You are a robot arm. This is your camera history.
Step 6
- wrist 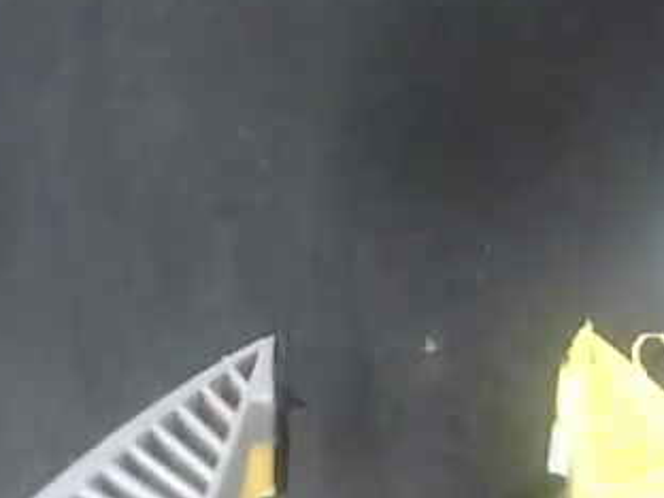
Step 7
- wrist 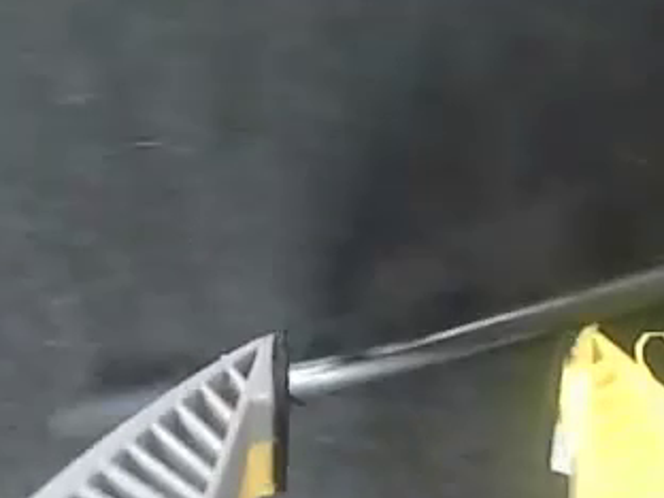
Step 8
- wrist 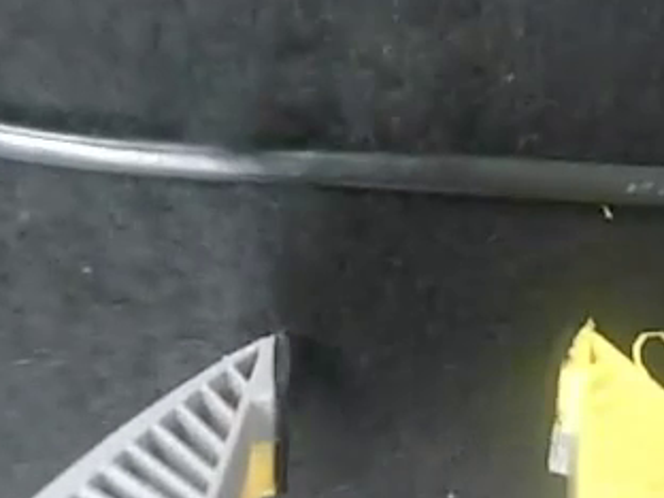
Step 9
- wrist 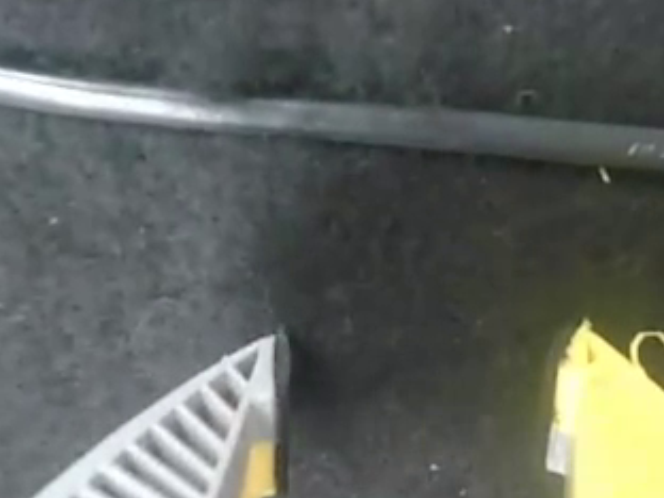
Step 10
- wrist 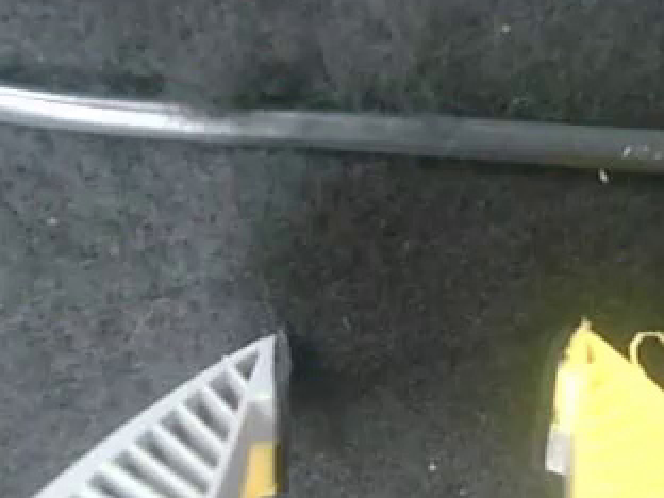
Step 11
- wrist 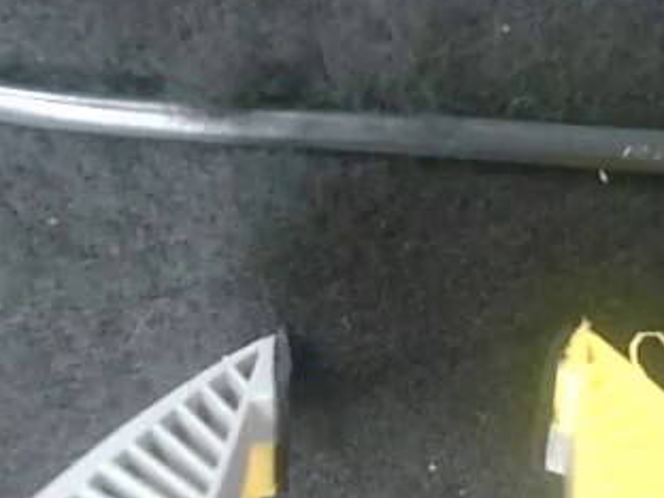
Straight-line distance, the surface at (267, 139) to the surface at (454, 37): 24 mm.
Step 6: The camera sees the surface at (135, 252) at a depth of 158 mm.
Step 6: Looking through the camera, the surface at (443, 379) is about 157 mm away.
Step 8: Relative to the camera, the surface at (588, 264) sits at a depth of 120 mm.
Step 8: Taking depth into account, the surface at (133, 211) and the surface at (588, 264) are 57 mm apart.
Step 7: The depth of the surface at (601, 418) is 107 mm.
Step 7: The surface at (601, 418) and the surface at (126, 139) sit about 73 mm from each other.
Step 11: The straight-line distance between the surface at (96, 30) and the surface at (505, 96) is 47 mm.
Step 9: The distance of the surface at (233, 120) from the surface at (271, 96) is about 5 mm.
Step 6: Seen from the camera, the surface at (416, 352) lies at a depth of 156 mm.
